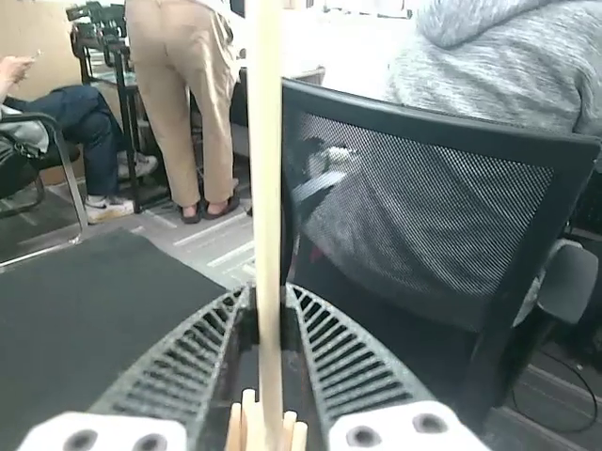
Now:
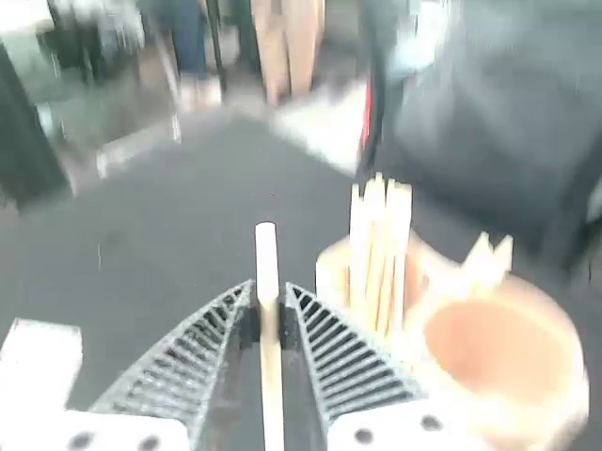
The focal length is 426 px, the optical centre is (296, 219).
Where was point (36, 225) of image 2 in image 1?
out of view
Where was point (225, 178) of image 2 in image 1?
[78, 340]
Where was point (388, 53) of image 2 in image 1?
[296, 185]
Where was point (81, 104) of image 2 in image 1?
out of view
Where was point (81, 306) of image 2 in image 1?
out of view
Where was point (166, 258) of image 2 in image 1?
out of view
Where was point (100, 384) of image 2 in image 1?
out of view
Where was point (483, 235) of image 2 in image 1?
hidden
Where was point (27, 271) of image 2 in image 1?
out of view
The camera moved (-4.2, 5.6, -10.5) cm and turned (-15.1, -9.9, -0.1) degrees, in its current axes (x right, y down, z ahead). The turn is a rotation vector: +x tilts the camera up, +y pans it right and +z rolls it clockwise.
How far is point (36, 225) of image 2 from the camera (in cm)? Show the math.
Match in image 1: out of view, so can't triangulate
Estimated depth: about 54.7 cm
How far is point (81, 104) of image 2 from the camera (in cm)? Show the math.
Match in image 1: out of view, so can't triangulate
Estimated depth: about 219.8 cm
